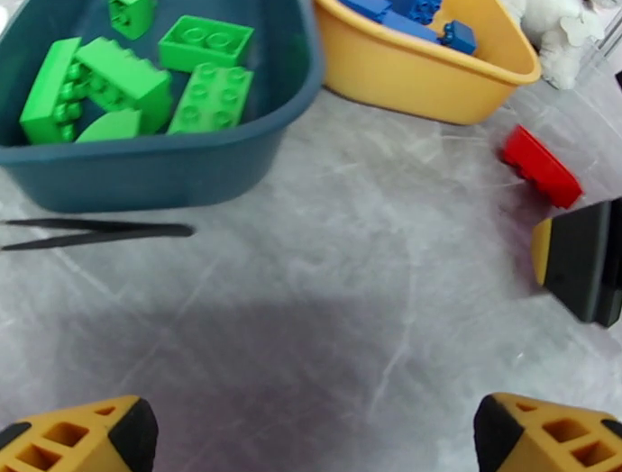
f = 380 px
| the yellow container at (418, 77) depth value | 19 centimeters |
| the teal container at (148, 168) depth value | 12 centimeters |
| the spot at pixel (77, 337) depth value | 14 centimeters |
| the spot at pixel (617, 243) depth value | 13 centimeters |
